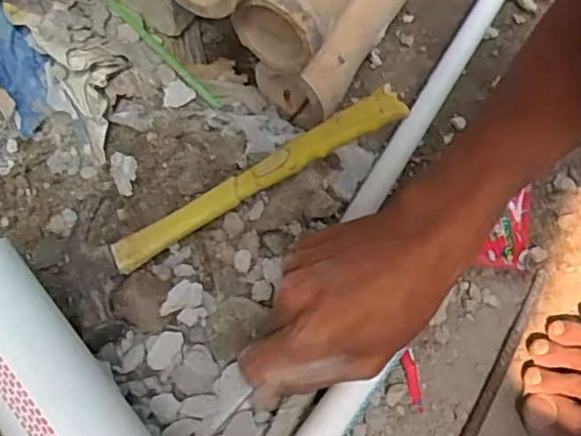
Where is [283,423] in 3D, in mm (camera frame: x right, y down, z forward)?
(-5, 136, 407)

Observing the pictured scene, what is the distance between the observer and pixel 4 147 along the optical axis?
502 millimetres

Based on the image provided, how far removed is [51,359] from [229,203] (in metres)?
0.165

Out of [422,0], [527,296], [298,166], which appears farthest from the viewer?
[422,0]

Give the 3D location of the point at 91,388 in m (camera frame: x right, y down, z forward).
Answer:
(-0.109, 0.093, 0.332)

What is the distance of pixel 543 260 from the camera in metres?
0.494

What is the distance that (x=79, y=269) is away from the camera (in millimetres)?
446

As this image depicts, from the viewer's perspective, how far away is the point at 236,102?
1.710 ft

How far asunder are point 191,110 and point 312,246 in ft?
0.705

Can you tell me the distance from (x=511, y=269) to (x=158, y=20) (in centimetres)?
35.4

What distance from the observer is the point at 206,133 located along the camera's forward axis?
49.5 cm

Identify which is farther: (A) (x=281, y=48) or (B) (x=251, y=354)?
(A) (x=281, y=48)

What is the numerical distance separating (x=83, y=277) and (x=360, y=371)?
220 millimetres

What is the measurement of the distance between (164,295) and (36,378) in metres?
0.139

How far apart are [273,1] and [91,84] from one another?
0.554ft

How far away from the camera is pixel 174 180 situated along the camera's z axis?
0.469 metres

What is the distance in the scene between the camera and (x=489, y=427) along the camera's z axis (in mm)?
445

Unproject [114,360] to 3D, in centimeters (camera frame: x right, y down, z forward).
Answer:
(-12.3, 9.9, 42.4)

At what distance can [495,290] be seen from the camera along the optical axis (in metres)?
0.478

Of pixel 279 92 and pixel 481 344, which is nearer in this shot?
pixel 481 344

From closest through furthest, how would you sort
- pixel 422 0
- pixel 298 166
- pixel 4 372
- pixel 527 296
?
pixel 4 372, pixel 298 166, pixel 527 296, pixel 422 0

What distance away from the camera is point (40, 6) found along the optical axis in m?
0.508
